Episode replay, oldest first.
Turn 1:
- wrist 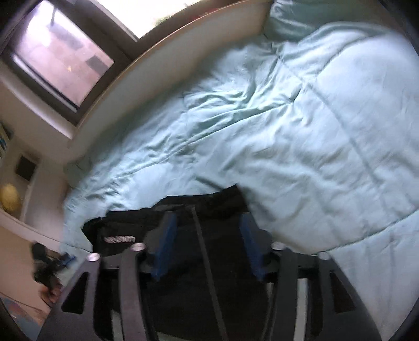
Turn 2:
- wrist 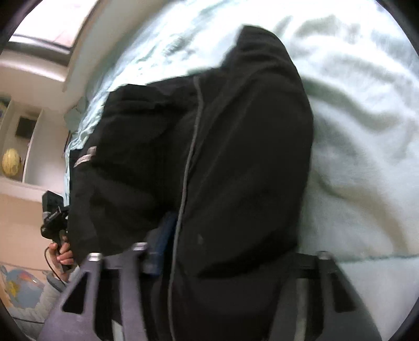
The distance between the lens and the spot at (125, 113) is 13.2 centimeters.
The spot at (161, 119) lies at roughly 14.1 centimeters from the camera.
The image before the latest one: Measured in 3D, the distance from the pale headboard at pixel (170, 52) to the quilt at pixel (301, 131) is 53.5 centimeters.
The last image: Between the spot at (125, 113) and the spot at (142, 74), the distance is 23.6 centimeters.
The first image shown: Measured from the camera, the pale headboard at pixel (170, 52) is 46.8 centimeters away.
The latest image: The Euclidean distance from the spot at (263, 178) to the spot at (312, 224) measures 5.8 centimeters.
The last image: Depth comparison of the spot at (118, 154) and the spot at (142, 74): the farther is the spot at (142, 74).
